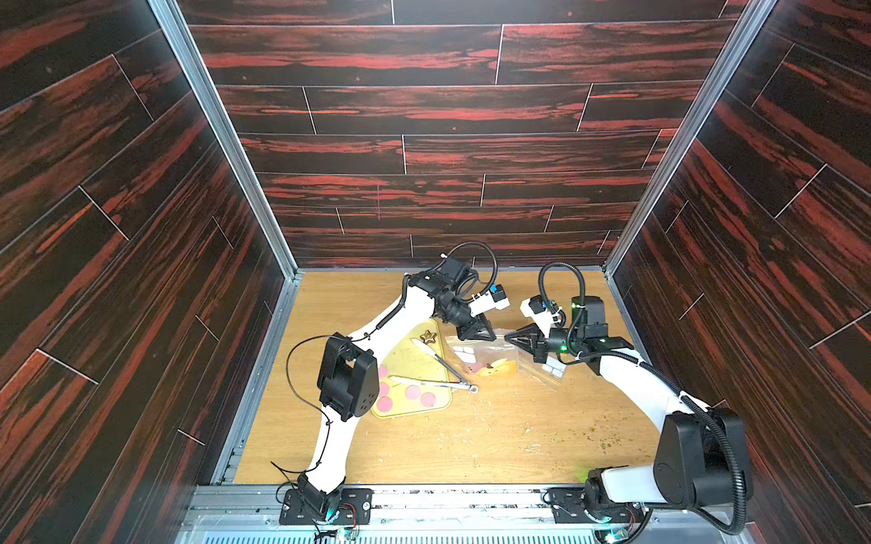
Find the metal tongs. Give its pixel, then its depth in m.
(460, 383), 0.911 m
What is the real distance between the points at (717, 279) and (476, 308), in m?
0.570
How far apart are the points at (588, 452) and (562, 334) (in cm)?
33.8
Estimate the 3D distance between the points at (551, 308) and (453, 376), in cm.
36.1
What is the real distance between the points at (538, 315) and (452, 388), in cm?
33.6
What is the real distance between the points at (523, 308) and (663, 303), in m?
0.520
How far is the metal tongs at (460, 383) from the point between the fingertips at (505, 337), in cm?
19.6
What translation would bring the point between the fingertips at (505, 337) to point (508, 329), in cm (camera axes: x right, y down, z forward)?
0.3, -2.1, -2.1
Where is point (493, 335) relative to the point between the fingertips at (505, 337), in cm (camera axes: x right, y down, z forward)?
-3.2, -0.6, -1.3
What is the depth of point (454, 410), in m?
0.893
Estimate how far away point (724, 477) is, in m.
0.431
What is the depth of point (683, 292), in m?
0.886
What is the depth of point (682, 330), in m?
0.893
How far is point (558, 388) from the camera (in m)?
0.931
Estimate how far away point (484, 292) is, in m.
0.747
